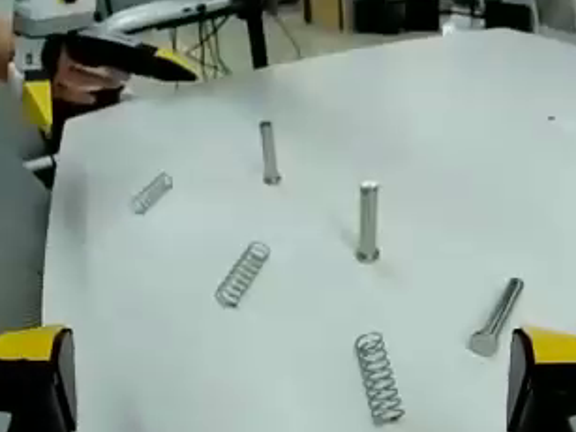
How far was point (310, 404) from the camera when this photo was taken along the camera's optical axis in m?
0.184

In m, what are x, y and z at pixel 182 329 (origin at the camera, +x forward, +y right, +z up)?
(0.231, -0.063, -0.071)

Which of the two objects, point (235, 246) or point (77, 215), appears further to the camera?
point (77, 215)

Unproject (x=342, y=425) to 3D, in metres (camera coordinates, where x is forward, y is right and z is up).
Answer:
(0.172, 0.026, -0.102)

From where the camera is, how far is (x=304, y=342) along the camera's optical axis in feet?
0.716

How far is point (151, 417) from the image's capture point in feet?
0.589

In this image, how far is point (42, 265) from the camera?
1.032ft

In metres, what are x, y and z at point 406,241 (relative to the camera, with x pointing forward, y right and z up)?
(0.282, 0.086, -0.020)

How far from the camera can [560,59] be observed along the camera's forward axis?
0.700 m

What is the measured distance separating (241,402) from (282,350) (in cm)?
4.0

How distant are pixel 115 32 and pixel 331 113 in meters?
0.288

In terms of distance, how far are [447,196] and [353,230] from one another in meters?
0.093

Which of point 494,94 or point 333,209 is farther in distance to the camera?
point 494,94

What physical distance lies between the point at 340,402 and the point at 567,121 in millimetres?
474

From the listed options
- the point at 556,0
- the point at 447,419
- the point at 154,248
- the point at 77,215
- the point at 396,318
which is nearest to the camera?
the point at 447,419

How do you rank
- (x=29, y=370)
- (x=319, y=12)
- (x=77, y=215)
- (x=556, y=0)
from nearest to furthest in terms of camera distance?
(x=29, y=370)
(x=77, y=215)
(x=556, y=0)
(x=319, y=12)

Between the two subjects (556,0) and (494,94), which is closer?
(494,94)

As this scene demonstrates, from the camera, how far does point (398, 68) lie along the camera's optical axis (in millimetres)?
668

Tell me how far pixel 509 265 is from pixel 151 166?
0.366 meters

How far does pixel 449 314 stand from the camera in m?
0.220

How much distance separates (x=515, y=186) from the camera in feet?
1.048

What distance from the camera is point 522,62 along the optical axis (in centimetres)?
67.2

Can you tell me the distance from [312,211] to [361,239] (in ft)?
0.237
